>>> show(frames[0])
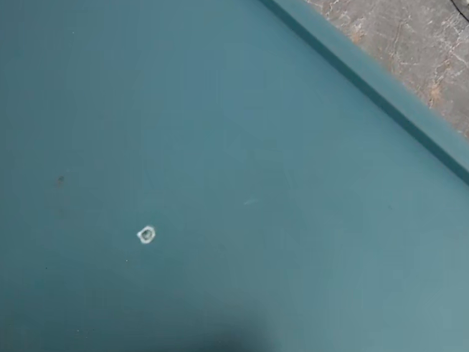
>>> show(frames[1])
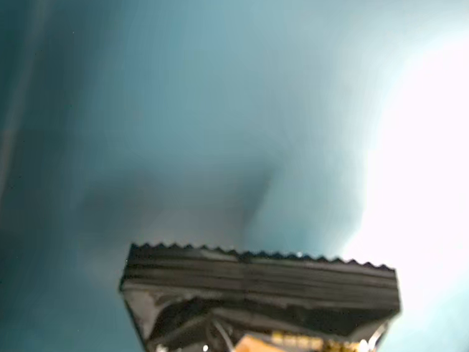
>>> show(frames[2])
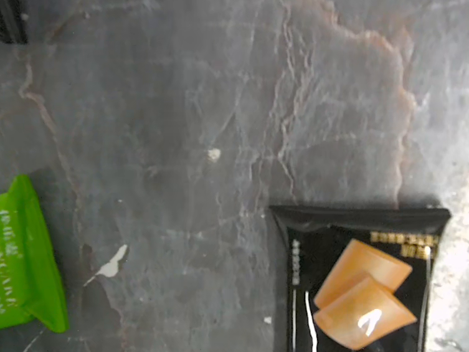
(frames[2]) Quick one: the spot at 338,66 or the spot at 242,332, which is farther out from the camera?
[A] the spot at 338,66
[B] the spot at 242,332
[B]
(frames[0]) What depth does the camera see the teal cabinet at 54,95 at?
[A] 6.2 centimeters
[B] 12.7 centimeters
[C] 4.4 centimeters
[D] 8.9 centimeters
[B]
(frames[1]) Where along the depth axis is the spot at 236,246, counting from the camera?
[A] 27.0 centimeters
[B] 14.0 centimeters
[B]
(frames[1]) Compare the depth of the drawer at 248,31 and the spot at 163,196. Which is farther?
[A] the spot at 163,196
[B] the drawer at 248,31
[A]
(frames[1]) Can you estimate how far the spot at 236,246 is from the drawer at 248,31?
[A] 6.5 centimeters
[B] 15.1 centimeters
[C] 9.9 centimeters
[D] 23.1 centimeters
[A]
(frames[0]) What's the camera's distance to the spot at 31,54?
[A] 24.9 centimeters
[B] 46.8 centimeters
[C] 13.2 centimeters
[C]
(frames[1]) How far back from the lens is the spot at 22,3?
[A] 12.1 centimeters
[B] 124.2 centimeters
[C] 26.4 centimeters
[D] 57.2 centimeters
[A]
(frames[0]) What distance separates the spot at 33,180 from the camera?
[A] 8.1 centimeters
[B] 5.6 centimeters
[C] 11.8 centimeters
[C]
